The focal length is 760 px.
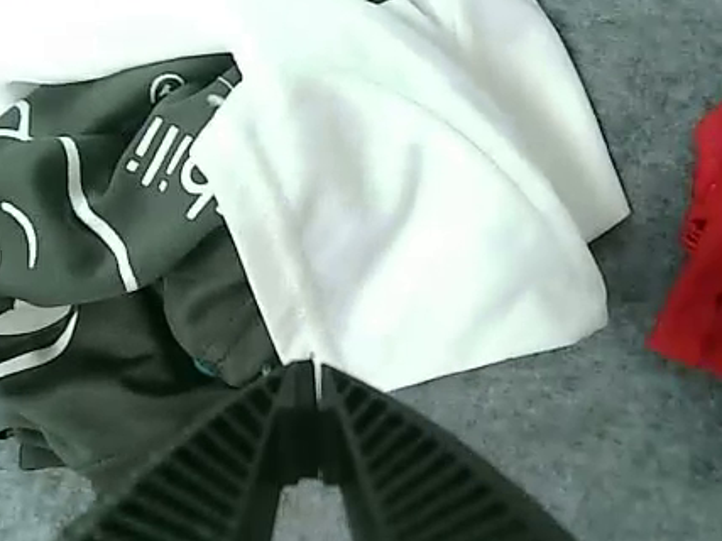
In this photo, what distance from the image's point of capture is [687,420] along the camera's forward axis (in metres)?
0.275

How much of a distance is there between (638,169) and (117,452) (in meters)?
0.210

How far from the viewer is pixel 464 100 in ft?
0.751

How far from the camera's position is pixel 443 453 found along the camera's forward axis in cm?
10.4

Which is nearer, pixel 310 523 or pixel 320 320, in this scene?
pixel 320 320

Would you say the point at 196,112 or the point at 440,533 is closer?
the point at 440,533

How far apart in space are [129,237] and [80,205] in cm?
1.8

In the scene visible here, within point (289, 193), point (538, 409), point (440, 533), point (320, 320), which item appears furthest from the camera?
point (538, 409)

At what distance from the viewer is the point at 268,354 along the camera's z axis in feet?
0.824

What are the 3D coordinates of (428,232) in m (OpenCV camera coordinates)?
(0.021, -0.012, 0.232)

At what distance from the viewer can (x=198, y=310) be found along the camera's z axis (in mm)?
243

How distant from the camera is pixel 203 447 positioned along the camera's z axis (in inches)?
4.21

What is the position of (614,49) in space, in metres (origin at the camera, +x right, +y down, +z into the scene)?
(0.097, -0.085, 0.292)

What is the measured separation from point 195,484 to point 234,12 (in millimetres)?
161

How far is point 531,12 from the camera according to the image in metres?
0.280

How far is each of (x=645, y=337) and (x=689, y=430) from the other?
3.6 centimetres

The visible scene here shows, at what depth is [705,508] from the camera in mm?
271

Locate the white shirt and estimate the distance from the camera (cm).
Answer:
(398, 166), 22.5 cm
